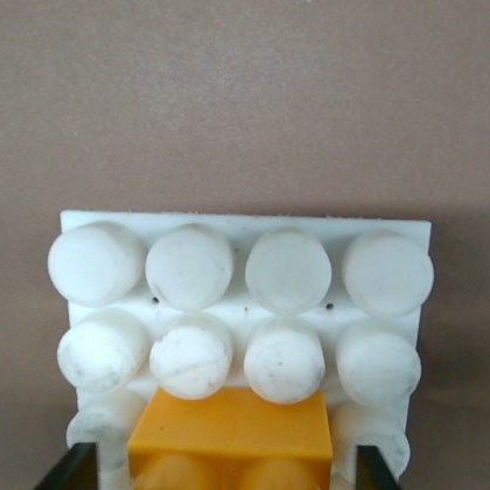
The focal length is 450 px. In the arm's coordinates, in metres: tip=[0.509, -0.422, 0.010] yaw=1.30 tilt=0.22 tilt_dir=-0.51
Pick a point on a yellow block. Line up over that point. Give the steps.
Yellow block: pixel (228, 467)
Where the gripper would land: (228, 456)
Gap right in the picture ≈ 0.003 m
Gap up in the picture ≈ 0.014 m (measured in the arm's xy plane; from this camera angle, the point appears below the landing spot)
Picture right, in the arm's axes = (cos(yaw), sin(yaw)) = (cos(1.30), sin(1.30)) = (0.267, 0.964)
Picture up, in the arm's axes = (-sin(yaw), cos(yaw)) = (-0.964, 0.267)
Move = gap right · picture right + gap up · picture up = 0.003 · (0.267, 0.964) + 0.014 · (-0.964, 0.267) = (-0.013, 0.007) m
Goal = tip + move = (0.509, -0.422) + (-0.013, 0.007) = (0.496, -0.415) m
Distance to move = √((-0.013)² + 0.007²) = 0.015 m
Lined up to begin with (within 0.02 m)? 0.015 < 0.02, so yes
